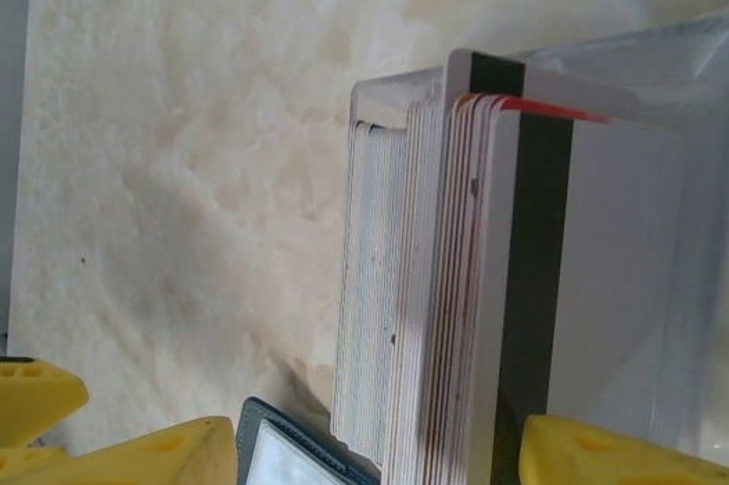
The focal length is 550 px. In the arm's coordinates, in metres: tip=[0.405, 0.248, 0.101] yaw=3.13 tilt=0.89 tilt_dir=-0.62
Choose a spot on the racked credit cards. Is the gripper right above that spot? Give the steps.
Racked credit cards: at (431, 315)
Spot straight below the gripper: (409, 432)
Gap right in the picture ≈ 0.005 m
Gap up in the picture ≈ 0.022 m
Picture right, in the arm's axes = (cos(yaw), sin(yaw)) = (cos(3.13), sin(3.13)) = (-1.000, 0.012)
Picture up, in the arm's axes = (-sin(yaw), cos(yaw)) = (-0.012, -1.000)
Move = gap right × picture right + gap up × picture up = 0.005 × (-1.000, 0.012) + 0.022 × (-0.012, -1.000) = (-0.005, -0.022) m
Goal = tip + move = (0.405, 0.248) + (-0.005, -0.022) = (0.400, 0.226) m
Length of the move = √((-0.005)² + (-0.022)²) = 0.023 m
Lined up (within 0.02 m)? 0.023 ≥ 0.02, so no
